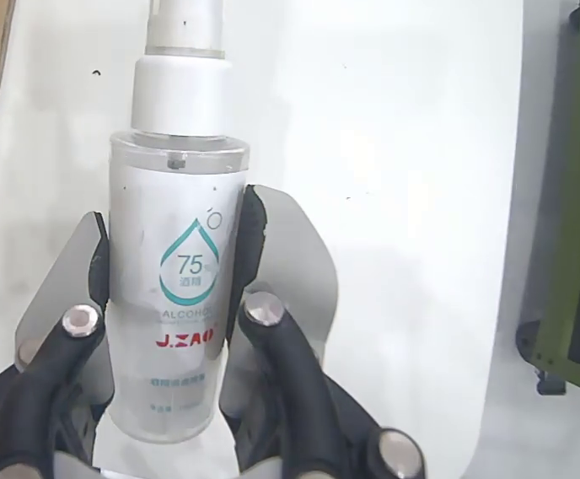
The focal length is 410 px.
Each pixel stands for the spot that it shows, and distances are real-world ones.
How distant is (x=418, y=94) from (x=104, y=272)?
159 mm

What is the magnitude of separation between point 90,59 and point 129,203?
0.128 m

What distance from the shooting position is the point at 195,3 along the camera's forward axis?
0.311 ft

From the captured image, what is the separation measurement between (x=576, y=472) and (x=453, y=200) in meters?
0.935

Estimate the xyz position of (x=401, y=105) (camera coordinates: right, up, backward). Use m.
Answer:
(0.048, 0.059, -0.196)

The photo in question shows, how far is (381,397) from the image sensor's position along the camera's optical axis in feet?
0.646

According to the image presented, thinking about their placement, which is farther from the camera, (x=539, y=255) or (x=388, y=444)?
(x=539, y=255)

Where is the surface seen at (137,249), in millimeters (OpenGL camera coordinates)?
(-41, -3, -103)

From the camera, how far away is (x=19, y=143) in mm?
181

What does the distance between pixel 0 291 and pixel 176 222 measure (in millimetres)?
148

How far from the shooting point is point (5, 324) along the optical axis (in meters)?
0.182

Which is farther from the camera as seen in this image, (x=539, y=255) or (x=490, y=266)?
(x=539, y=255)

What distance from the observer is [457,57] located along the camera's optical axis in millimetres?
198

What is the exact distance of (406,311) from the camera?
7.77 inches

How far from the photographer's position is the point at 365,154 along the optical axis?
195mm

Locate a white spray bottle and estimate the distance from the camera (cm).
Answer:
[174,196], 9.9 cm

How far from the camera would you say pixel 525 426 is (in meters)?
0.867

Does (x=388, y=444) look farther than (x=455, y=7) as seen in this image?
No
